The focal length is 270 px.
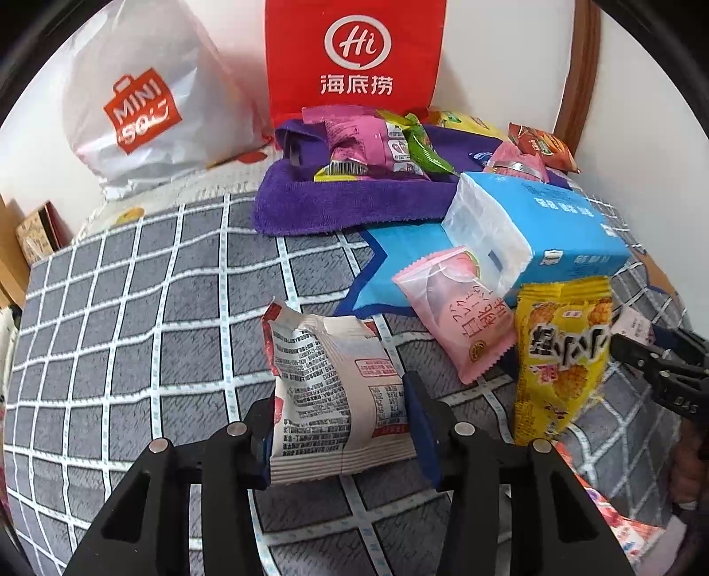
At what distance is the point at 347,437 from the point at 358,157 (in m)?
0.205

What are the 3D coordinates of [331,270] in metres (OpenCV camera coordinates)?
(-0.011, -0.023, 0.169)

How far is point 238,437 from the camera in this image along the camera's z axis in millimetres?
71

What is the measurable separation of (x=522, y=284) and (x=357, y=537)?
152 mm

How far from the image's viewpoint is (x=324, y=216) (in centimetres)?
17.6

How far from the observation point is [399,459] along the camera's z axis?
10.2 centimetres

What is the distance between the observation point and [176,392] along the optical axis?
4.50 inches

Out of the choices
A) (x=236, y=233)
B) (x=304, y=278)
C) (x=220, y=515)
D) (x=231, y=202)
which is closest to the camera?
(x=220, y=515)

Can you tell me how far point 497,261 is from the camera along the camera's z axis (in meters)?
0.146

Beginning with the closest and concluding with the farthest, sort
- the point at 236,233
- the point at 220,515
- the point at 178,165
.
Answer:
the point at 220,515 → the point at 236,233 → the point at 178,165

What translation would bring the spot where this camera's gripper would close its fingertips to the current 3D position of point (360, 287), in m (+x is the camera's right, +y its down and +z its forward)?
(0.007, -0.047, 0.031)

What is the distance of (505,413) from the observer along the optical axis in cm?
11.6

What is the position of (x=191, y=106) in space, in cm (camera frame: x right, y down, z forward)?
(-17.7, -22.6, 20.3)

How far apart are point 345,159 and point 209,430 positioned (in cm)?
21.6

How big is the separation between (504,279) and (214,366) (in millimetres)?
169

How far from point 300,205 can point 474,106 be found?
1.646 feet

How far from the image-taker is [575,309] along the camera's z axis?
0.085 meters

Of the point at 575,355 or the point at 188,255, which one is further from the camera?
the point at 188,255

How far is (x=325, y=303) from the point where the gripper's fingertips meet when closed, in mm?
46

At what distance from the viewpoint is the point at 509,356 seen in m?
0.137

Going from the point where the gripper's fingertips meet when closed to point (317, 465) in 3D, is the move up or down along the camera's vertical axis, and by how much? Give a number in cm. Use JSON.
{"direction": "down", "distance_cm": 2.3}

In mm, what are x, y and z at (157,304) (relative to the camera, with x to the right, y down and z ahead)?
(-125, -3, 146)

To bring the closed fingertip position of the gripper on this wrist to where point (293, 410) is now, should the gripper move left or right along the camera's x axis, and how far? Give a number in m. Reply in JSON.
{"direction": "left", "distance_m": 0.020}

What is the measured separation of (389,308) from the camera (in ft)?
0.502

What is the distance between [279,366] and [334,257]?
0.094 metres

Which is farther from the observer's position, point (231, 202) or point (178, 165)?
point (178, 165)

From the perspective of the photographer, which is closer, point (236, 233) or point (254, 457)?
point (254, 457)
